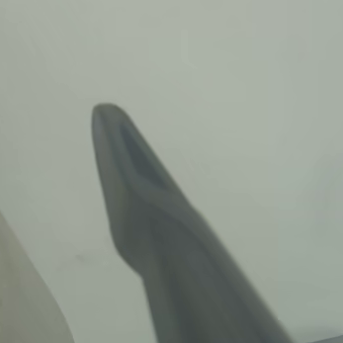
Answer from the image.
<question>Depth estimate for pixel (x=36, y=311), please. Use mm.</question>
<answer>586</answer>
<question>Depth estimate for pixel (x=131, y=290), please. Use mm.</question>
<answer>1098</answer>
<question>Depth estimate for pixel (x=28, y=60), please. Use mm.</question>
<answer>656</answer>
